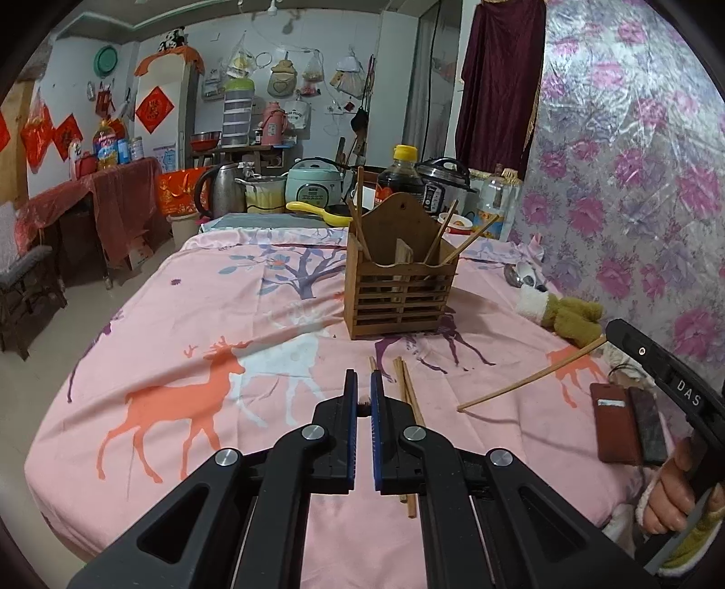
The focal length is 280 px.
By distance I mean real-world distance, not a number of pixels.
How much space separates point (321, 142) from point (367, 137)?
0.430 m

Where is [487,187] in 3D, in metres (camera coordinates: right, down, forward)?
(0.452, -0.445, 0.882)

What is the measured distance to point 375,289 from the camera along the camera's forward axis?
1.209ft

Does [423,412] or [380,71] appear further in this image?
[380,71]

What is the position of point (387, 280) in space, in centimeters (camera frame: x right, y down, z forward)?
(3.1, -3.7, 36.6)

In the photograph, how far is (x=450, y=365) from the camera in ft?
1.221

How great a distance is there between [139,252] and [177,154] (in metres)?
0.894

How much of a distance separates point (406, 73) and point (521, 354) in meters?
2.478

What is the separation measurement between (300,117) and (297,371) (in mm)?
2398

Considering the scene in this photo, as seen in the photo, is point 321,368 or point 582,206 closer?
point 321,368

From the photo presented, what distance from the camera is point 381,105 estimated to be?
1.904 metres

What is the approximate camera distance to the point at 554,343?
41.7 cm

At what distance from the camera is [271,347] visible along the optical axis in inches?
14.22

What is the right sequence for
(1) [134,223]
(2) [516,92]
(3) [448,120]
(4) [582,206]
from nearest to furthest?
1. (4) [582,206]
2. (2) [516,92]
3. (1) [134,223]
4. (3) [448,120]

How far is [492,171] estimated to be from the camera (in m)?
0.934

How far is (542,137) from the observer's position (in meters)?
0.606

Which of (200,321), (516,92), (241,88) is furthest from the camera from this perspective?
(241,88)

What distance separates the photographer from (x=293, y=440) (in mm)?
71

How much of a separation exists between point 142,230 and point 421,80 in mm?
2539

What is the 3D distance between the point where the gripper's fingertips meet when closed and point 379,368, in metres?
0.230

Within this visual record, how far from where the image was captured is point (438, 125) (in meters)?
2.027

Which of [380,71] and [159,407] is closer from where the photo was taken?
[159,407]

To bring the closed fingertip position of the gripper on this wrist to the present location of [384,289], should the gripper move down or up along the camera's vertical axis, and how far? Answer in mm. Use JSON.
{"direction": "up", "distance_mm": 60}

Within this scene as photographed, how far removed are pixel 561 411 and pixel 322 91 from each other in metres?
2.684

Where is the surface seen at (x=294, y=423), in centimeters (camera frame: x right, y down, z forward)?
(-7.3, 12.1, 27.0)

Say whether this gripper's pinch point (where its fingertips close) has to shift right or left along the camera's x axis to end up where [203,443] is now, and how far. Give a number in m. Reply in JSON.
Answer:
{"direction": "left", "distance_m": 0.163}

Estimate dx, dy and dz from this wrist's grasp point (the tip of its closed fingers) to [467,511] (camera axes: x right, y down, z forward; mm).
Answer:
(22, 8, -86)
